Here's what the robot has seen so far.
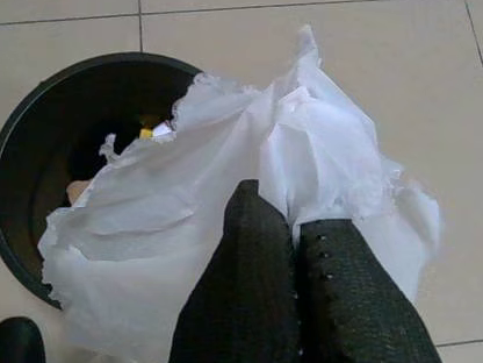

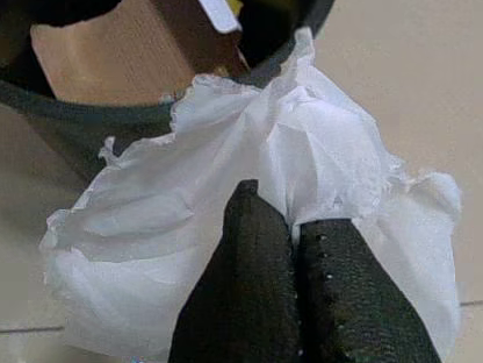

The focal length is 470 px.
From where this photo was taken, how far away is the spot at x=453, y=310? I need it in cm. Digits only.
11.2
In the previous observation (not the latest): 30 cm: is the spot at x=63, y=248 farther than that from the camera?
No
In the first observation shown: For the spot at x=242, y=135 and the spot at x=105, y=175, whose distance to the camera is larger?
spot at x=105, y=175
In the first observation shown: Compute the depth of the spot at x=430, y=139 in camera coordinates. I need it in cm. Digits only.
71.9
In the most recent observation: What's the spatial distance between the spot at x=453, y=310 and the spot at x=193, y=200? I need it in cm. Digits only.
6.9
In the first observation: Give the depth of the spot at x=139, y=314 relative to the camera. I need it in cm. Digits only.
13.6
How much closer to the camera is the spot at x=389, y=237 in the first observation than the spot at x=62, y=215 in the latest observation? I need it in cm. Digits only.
2.1
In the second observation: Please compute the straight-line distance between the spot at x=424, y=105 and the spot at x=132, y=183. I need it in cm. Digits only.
47.8
